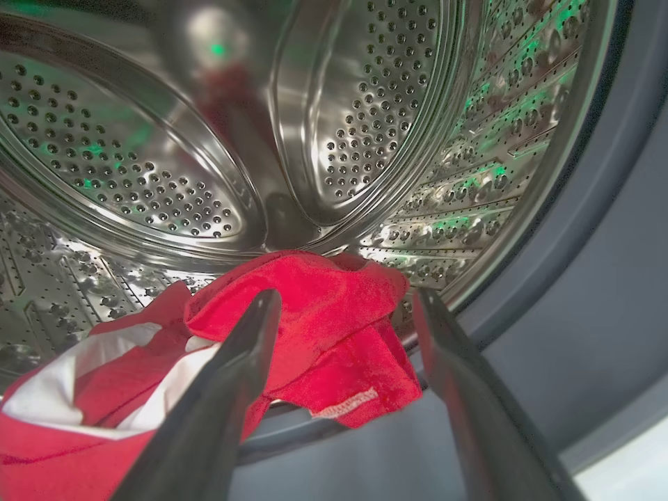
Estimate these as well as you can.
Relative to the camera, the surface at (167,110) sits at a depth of 13.9 in.
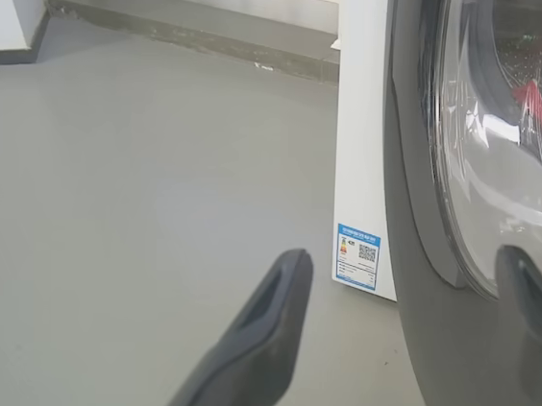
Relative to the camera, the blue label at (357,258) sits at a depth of 27.3 in.
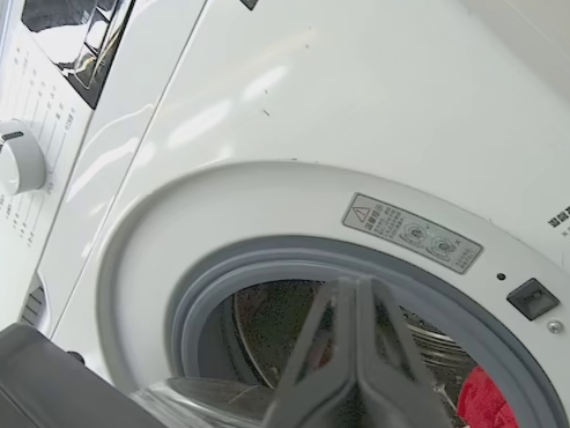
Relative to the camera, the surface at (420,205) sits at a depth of 12.4 in.
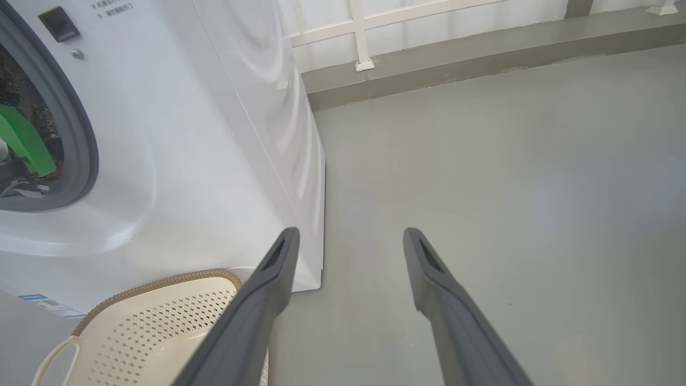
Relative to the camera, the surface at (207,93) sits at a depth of 8.9 in.
